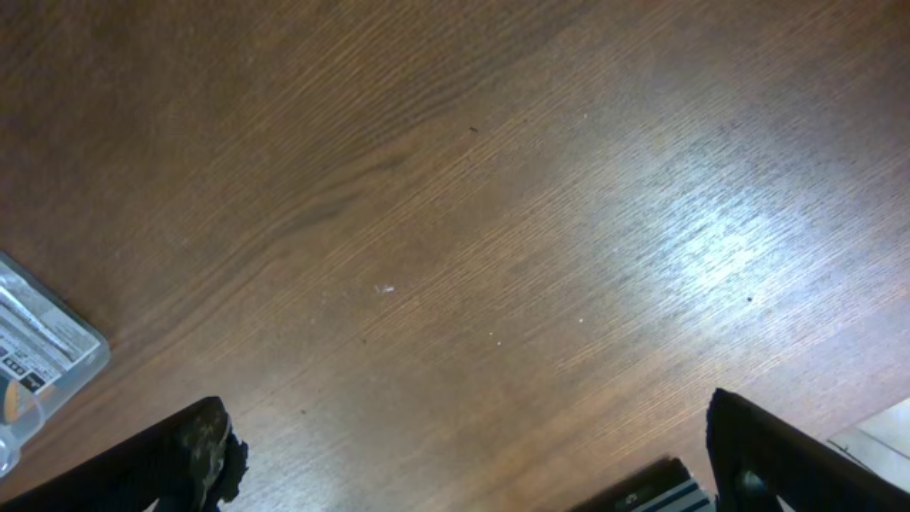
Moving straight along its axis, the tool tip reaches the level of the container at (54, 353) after 0.15 metres.
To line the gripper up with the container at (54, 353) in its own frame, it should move 0.24 metres left and 0.10 metres down.
